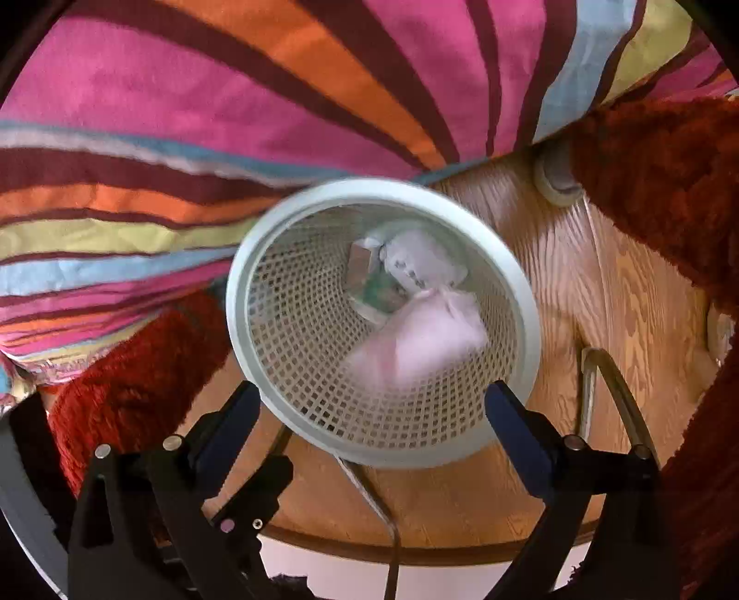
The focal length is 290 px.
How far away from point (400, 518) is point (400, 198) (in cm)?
78.8

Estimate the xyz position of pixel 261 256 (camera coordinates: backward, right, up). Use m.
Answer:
(-0.202, -0.085, 0.036)

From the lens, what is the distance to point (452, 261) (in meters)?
0.327

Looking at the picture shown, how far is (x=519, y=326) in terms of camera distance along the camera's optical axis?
0.541ft

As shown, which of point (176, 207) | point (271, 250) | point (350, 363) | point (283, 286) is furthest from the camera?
point (350, 363)

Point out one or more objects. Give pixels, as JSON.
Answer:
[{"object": "pink toilet-cover packet", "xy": [416, 339]}]

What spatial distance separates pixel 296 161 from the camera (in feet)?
0.363

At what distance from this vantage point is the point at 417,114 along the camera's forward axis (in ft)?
0.339

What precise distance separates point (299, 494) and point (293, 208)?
84.7cm

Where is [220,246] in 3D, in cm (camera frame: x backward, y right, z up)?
(-17.7, -10.8, 4.1)

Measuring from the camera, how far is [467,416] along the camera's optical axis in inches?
9.08

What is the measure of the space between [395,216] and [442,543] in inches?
34.90

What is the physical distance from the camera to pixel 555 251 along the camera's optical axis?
0.332 meters

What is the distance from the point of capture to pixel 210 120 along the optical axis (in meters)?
0.062

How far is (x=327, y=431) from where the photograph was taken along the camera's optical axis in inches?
10.28

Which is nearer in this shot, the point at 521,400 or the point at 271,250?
the point at 521,400

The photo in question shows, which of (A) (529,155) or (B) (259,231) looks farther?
(A) (529,155)

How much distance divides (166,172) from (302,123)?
0.178ft
